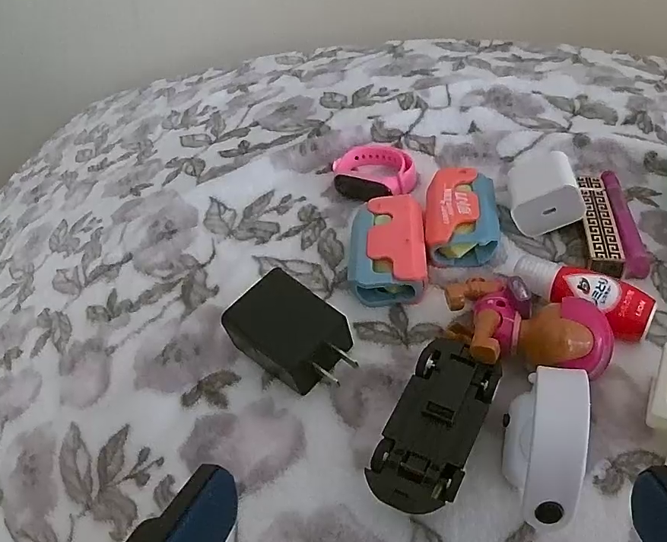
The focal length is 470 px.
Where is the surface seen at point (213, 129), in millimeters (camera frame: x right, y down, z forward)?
(-132, -151, 473)

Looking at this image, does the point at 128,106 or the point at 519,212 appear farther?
the point at 128,106

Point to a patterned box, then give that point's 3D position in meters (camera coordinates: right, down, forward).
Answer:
(600, 226), at (0.149, -0.029, 0.234)

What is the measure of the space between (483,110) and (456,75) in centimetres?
10.8

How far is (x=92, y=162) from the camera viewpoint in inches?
20.67

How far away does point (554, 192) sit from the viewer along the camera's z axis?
0.237 m

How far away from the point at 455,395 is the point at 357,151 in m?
0.222

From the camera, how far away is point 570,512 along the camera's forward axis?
12.4cm

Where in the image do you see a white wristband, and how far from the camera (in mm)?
(544, 443), 130 mm

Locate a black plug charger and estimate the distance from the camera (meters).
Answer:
(287,330), 0.218 meters

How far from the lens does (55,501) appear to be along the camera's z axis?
0.209 metres

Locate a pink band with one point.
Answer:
[372,173]

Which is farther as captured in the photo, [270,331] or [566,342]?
[270,331]

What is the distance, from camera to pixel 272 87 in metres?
0.520

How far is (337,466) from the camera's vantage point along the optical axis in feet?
0.624

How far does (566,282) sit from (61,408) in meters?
0.305

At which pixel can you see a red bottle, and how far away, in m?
[596,295], 0.197 m

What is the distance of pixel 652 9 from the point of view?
417 millimetres

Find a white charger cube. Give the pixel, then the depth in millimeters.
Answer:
[544,193], 240 millimeters

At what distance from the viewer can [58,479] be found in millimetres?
219

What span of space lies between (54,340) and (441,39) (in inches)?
21.43

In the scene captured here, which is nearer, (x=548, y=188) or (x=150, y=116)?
(x=548, y=188)

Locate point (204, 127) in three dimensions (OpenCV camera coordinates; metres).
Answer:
(-0.145, -0.158, 0.486)
